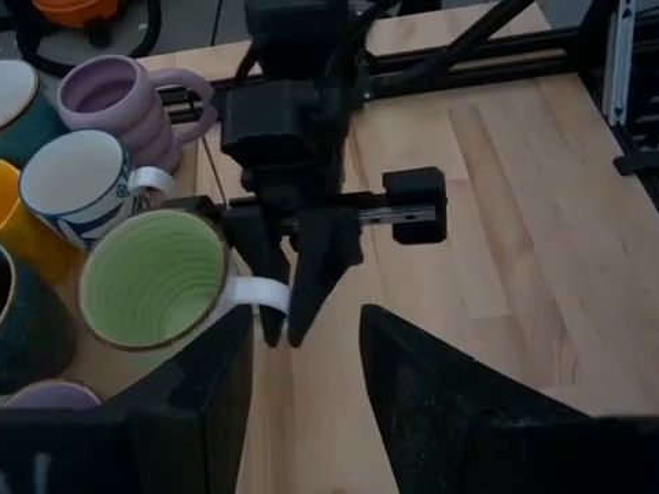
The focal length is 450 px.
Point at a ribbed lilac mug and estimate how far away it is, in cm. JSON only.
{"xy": [88, 91], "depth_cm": 40.1}
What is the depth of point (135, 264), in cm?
26.9
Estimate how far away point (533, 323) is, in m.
0.48
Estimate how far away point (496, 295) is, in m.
0.50
